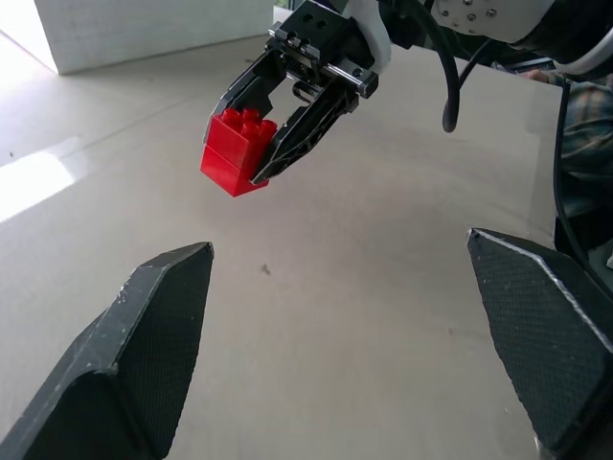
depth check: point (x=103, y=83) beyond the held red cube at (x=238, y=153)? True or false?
true
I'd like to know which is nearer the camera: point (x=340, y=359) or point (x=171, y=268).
point (x=171, y=268)
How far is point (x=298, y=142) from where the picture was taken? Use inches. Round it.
9
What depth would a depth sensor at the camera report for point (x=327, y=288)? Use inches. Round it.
9
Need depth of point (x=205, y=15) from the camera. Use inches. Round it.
20
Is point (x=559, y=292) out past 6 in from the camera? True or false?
false
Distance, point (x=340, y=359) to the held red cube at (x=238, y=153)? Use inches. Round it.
5
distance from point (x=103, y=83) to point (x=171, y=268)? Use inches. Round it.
17
